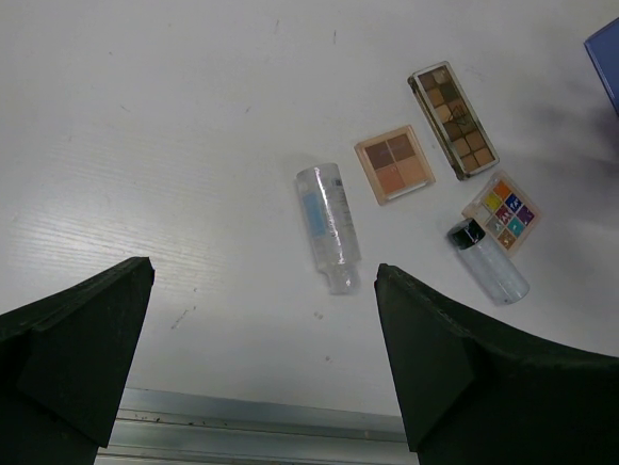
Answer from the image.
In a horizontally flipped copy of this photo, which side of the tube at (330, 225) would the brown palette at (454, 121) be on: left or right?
Left
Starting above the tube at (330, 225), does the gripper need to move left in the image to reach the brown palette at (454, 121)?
No
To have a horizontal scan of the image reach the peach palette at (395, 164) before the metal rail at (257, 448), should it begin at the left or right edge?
Right
